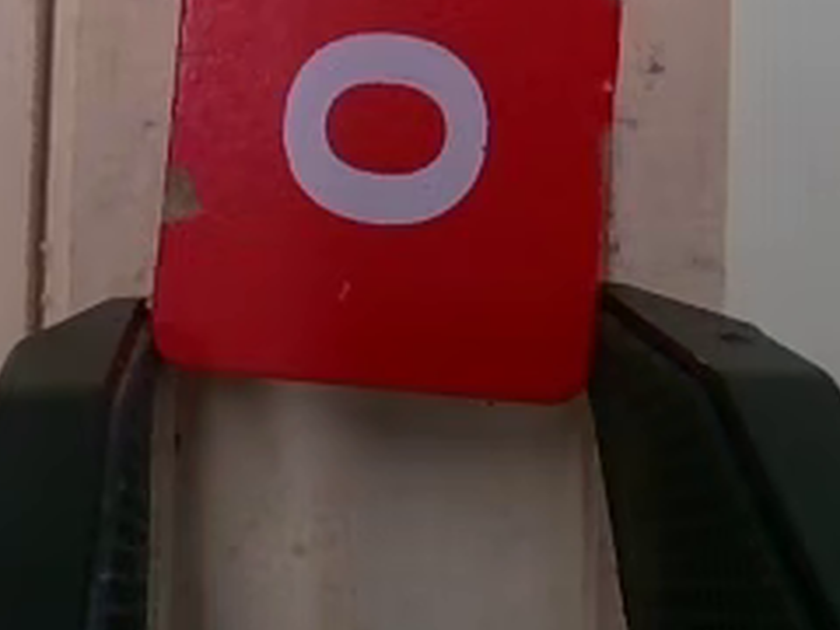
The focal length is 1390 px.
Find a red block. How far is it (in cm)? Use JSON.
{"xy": [390, 148], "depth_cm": 9.4}
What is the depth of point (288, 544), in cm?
11.2
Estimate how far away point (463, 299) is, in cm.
9.3
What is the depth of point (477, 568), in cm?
11.2
